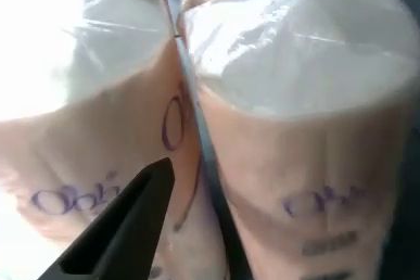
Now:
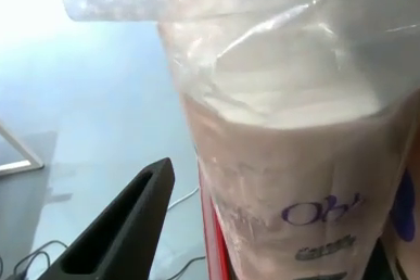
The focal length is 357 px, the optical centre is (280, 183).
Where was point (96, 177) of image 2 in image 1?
hidden
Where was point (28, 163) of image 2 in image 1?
out of view
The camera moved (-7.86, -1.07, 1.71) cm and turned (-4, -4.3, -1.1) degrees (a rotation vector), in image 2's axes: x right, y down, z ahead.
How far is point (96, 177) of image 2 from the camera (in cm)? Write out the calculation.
Same point in image 1: hidden, so can't triangulate
Depth by eye ≈ 151.7 cm
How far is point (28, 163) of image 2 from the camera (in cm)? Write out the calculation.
Same point in image 1: out of view, so can't triangulate
Depth by eye ≈ 158.2 cm
